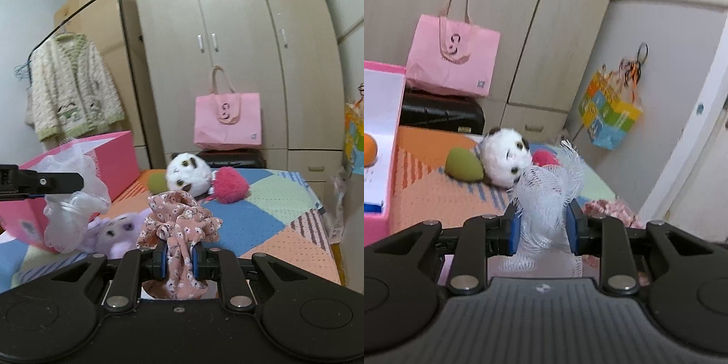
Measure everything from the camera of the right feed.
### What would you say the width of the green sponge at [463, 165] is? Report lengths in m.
0.050

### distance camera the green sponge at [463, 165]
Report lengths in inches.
13.1

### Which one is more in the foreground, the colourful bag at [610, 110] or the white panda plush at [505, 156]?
white panda plush

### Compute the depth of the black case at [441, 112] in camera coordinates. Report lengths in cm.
87.1

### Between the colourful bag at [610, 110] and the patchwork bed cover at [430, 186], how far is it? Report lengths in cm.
75.6

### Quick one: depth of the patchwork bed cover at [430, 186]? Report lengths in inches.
12.1

